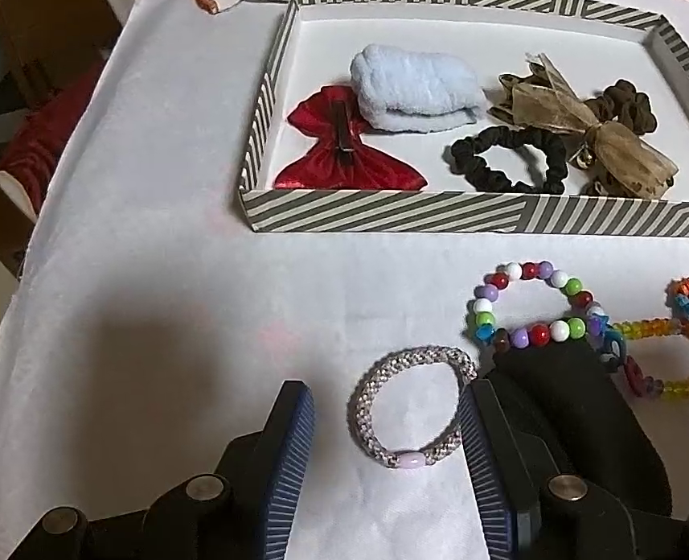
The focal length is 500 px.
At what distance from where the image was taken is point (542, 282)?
0.247m

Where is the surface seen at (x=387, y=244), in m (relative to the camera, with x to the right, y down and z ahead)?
(0.023, -0.019, 0.266)

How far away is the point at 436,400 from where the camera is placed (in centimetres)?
22.2

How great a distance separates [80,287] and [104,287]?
1.7 cm

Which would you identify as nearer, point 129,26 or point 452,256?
point 452,256

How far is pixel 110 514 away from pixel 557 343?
226 millimetres

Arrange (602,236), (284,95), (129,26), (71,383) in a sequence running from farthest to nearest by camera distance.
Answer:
(129,26), (284,95), (602,236), (71,383)

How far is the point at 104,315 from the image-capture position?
0.256 meters

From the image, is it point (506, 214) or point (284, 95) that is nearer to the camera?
point (506, 214)

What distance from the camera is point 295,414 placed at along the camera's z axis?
10.6cm

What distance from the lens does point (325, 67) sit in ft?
1.134

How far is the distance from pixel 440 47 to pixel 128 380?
320mm

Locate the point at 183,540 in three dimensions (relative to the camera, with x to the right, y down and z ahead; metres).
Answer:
(-0.026, 0.040, 0.066)

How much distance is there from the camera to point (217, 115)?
1.086 ft

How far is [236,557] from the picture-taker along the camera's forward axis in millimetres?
68

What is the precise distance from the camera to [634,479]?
167 mm

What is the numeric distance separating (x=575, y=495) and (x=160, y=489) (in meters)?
0.197

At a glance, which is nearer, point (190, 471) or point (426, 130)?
point (190, 471)

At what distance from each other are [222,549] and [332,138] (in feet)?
0.831

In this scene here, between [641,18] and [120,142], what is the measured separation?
44.4 cm

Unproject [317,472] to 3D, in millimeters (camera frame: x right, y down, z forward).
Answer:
(-13, 86, 210)

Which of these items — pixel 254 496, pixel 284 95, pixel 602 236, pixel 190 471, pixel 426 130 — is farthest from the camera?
pixel 284 95

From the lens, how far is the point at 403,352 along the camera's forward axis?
23.5cm
